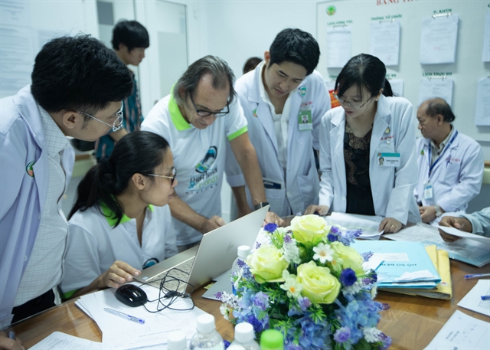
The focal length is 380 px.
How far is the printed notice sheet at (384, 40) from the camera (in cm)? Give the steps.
Edges: (388, 21), (387, 66)
Physical size ≈ 35.8 cm
Size in pixels = √((388 − 387)² + (66 − 21)²) = 45 px
Depth = focal length × physical size / size in pixels = 380 × 35.8 / 45 = 302.3 cm
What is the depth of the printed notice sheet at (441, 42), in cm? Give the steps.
Edges: (439, 16), (439, 63)
Physical size ≈ 34.9 cm
Size in pixels = 63 − 16 = 47 px
Depth = focal length × physical size / size in pixels = 380 × 34.9 / 47 = 282.2 cm
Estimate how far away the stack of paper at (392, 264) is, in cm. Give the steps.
Edges: (351, 244), (440, 280)
Physical size ≈ 32.7 cm
Size in pixels = √((440 − 351)² + (280 − 244)²) = 96 px
Depth = focal length × physical size / size in pixels = 380 × 32.7 / 96 = 129.4 cm
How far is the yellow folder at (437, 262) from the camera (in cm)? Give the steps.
Edges: (379, 288), (451, 288)
Physical size ≈ 22.9 cm
Size in pixels = 451 − 379 = 72 px
Depth = focal length × physical size / size in pixels = 380 × 22.9 / 72 = 120.9 cm
